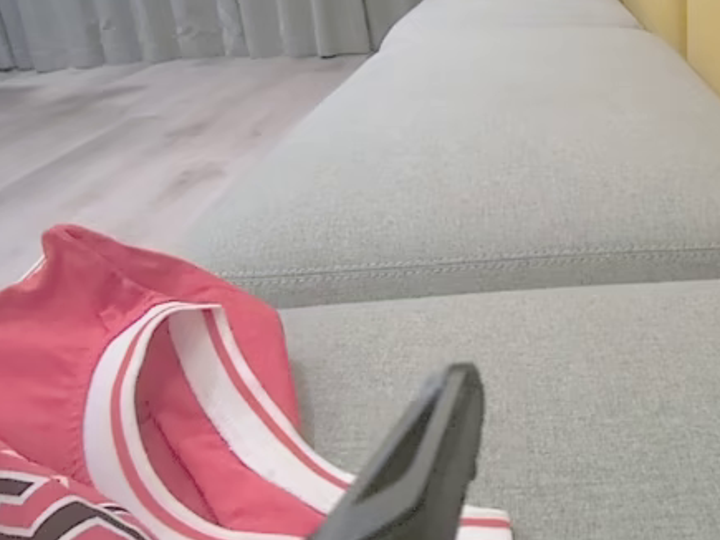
**How far away from the viewer does the point at 371,88 sit (cm)?**
approx. 112.9 centimetres

**Tell me the distance between the point at 623,33 and the point at 604,50. [cm]**
approx. 19.8 centimetres

**How far does the camera sit from the point at 585,295 (cm)?**
approx. 44.5 centimetres

**Between the point at 614,280 and the point at 604,50, which is further from where the shot was taken?**
the point at 604,50

